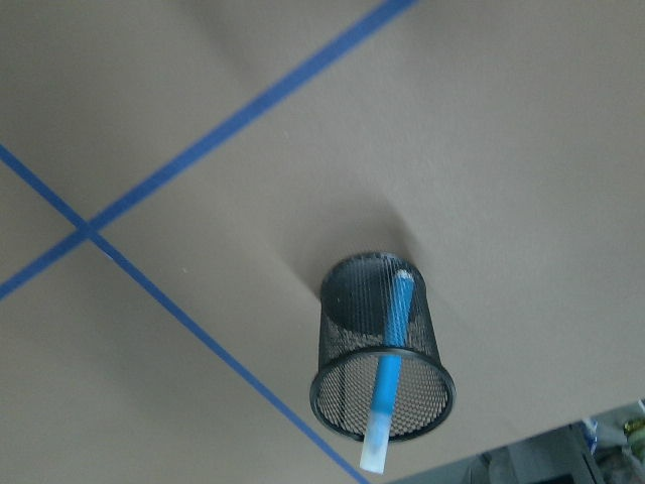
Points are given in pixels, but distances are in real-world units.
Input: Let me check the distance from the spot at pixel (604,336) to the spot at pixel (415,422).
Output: 186 mm
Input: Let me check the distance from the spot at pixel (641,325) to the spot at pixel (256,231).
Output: 317 mm
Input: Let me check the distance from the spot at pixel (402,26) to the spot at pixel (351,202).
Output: 115 mm
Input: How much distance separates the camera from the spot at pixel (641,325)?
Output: 374 mm
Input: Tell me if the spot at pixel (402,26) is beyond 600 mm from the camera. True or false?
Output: false
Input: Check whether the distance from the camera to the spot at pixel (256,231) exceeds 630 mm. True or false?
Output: false
